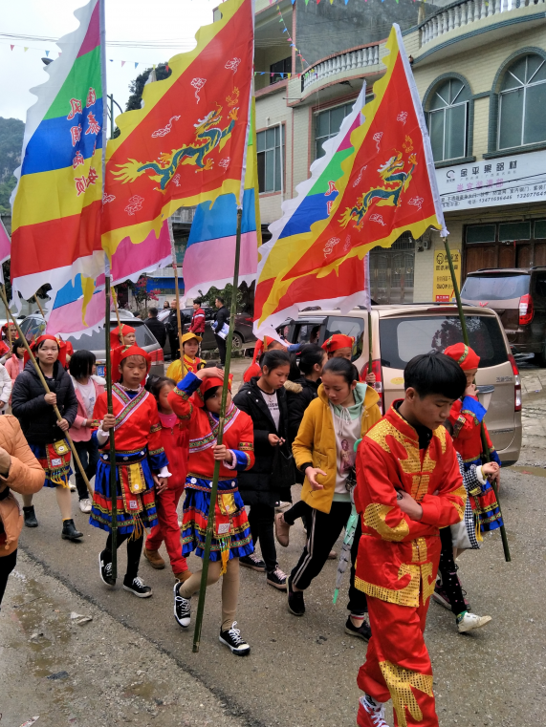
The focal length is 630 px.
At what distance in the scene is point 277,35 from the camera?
25.2 m

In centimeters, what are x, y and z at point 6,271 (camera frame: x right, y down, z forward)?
(-911, -313, 2137)

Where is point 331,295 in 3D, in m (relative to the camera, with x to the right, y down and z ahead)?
(0.40, -0.47, 4.39)

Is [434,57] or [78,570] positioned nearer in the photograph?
[78,570]

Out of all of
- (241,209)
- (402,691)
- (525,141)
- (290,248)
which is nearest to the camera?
(402,691)

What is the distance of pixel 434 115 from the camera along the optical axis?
19.2 m

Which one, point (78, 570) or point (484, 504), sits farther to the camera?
point (78, 570)

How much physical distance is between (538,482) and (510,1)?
1472 centimetres

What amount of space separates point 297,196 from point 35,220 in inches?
68.8

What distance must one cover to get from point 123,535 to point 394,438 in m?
2.36

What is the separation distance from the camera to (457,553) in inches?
150

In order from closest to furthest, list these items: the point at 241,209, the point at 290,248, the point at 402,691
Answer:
the point at 402,691
the point at 241,209
the point at 290,248

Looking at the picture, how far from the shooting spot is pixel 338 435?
3682 mm

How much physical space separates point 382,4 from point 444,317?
82.1ft

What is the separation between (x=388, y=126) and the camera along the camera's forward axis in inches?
161

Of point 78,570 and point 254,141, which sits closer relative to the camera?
point 254,141

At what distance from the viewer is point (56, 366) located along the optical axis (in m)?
5.60

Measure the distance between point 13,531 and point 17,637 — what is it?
1442 millimetres

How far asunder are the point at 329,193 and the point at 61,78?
1.87 meters

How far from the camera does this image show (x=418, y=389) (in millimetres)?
2484

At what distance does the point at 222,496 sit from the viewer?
11.7 feet

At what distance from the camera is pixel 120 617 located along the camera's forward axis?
3.97 meters

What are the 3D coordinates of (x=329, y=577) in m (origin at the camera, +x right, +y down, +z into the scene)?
(0.41, 1.55, 4.55)
